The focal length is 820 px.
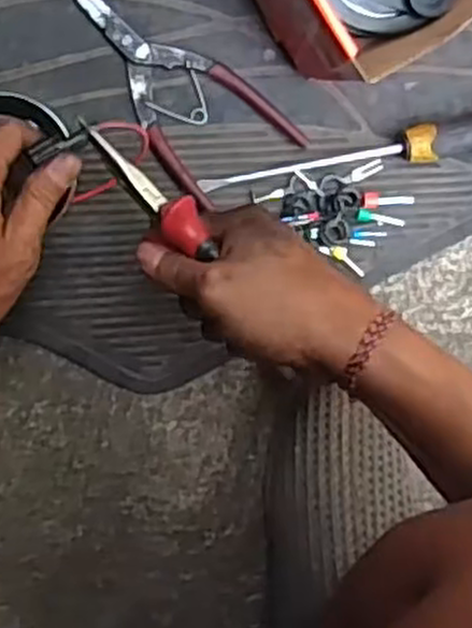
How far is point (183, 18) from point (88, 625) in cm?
41.6

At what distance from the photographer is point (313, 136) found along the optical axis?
21.48 inches

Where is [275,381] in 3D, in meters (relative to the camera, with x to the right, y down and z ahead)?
(0.027, 0.044, 0.586)

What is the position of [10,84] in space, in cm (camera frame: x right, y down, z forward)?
(-14.6, -14.8, 50.9)

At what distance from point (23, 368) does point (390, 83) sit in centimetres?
31.6

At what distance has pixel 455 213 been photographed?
579 millimetres

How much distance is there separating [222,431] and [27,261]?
219 mm

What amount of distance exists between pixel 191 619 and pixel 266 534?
7.6 centimetres

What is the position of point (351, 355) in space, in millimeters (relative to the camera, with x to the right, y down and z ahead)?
(53, 17, 394)

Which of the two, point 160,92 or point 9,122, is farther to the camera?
point 160,92

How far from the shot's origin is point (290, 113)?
538 mm

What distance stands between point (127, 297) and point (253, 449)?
0.136m

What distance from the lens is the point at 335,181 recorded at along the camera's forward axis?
555 mm

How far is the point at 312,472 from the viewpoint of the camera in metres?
0.554

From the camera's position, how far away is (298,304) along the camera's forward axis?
15.81 inches

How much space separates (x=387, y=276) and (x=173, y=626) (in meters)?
0.278

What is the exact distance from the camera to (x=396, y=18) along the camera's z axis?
50.2 centimetres

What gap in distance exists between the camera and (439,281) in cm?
59.3

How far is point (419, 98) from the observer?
55.3cm
